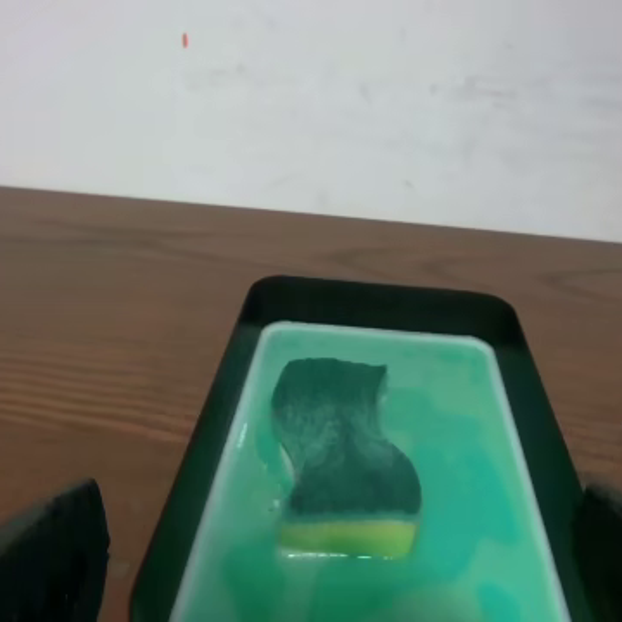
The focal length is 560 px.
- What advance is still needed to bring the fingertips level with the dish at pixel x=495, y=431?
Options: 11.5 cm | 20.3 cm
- 20.3 cm
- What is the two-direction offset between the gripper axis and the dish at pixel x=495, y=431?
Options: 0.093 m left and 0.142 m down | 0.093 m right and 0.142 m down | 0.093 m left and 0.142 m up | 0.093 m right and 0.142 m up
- 0.093 m right and 0.142 m down
